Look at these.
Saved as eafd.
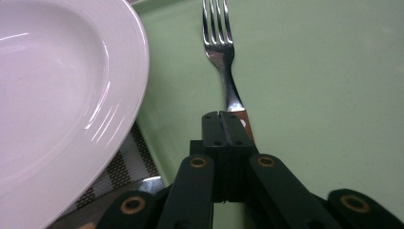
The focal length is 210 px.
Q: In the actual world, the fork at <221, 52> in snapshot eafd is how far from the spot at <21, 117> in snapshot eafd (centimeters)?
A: Around 16.3cm.
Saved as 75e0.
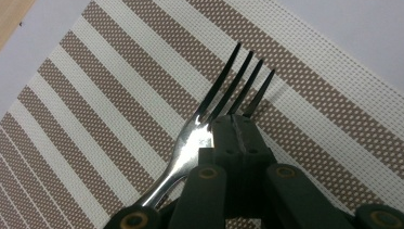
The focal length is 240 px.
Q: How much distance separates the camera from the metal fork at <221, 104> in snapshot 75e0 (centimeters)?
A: 9.6cm.
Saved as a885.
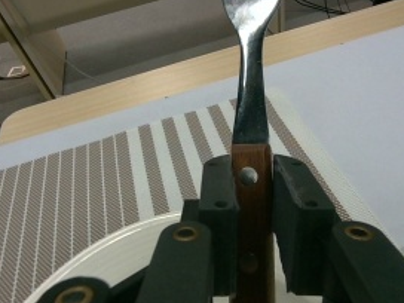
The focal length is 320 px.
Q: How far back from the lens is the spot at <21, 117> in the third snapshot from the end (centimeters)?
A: Roughly 14.8cm from the viewpoint.
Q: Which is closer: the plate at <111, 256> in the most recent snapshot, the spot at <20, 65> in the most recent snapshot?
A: Closer: the plate at <111, 256> in the most recent snapshot
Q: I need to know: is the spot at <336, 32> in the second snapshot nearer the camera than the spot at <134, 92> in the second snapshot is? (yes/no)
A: yes
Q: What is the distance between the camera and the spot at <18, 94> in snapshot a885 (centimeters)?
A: 182.2cm, roughly.
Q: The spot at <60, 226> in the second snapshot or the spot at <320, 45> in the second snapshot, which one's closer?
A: the spot at <320, 45> in the second snapshot
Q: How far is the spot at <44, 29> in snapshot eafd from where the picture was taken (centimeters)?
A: About 17.2cm.
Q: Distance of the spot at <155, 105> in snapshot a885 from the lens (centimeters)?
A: It's about 33.0cm away.
